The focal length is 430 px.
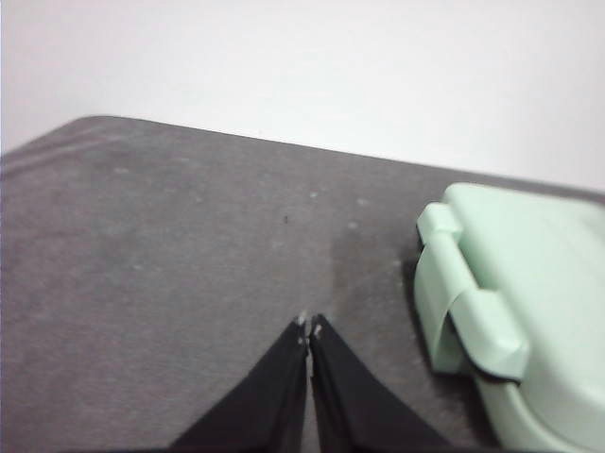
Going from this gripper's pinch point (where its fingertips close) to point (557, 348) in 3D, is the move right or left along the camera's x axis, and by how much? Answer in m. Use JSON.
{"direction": "right", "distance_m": 0.122}

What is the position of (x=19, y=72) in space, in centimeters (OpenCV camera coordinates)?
(-45.4, -24.3, 67.3)

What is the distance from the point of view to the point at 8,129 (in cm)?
71.8

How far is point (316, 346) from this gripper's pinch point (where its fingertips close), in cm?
2.3

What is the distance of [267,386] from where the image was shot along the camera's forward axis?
0.083 meters

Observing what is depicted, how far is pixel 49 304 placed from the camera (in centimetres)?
30.4

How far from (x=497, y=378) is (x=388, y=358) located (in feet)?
0.301

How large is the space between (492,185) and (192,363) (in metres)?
0.562

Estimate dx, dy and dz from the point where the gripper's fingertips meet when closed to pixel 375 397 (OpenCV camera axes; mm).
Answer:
(11, 1, -45)

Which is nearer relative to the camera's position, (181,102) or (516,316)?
(516,316)

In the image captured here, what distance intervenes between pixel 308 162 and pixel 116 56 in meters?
0.336

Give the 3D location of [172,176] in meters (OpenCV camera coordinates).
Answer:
(-0.166, -0.061, 0.523)

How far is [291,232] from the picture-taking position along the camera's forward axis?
0.447 metres

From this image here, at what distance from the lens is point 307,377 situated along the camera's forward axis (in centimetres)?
11.4

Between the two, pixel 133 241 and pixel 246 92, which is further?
pixel 246 92

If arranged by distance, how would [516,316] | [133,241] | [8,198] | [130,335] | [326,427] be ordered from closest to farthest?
[326,427] < [516,316] < [130,335] < [133,241] < [8,198]

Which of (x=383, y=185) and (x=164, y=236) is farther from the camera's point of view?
(x=383, y=185)

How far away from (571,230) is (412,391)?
181 millimetres

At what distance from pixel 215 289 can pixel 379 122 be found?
457mm

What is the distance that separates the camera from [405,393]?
28.5 centimetres

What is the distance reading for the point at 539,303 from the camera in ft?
0.799

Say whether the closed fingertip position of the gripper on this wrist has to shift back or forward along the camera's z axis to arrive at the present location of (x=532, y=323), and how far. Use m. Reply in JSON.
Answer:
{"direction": "forward", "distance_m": 0.108}

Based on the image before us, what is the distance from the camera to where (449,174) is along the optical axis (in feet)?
2.284

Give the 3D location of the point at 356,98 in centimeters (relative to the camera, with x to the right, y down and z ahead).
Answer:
(7.5, -20.4, 68.2)

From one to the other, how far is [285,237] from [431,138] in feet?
1.273

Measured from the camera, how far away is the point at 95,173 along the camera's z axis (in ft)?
1.637

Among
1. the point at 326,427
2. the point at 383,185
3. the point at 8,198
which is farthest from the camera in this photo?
the point at 383,185
